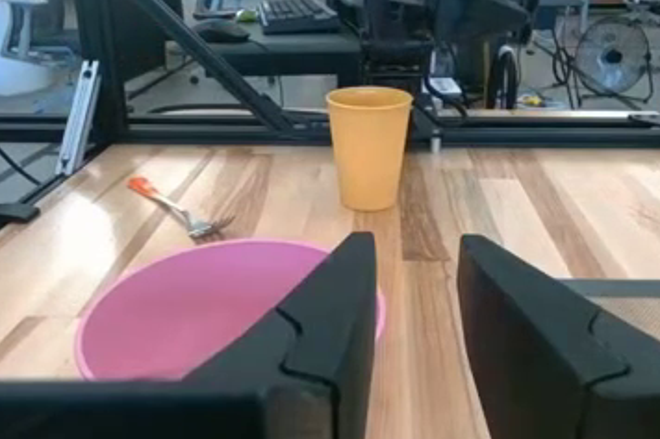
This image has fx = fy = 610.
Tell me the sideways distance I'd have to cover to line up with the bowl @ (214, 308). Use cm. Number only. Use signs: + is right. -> -10.0
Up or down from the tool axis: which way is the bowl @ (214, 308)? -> down
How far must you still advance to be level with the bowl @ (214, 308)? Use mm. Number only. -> 214
